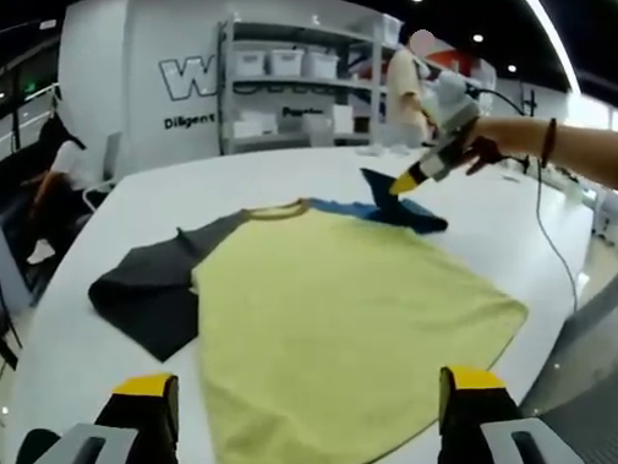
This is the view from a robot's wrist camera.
1. Is the distance from the camera to the white table near (214, 181) greater than the distance to the shirt near (337, 328)?
yes
2. Answer this for the image: the blue sleeve near (398, 209) closer to the camera than the dark grey sleeve near (148, 291)?
no
3. what is distance of the point at (366, 89) to the camera
(Unit: meters) Digits only.
2.950
4. From this vantage point, how far off is the point at (267, 304), in meters? Digits only.
0.260
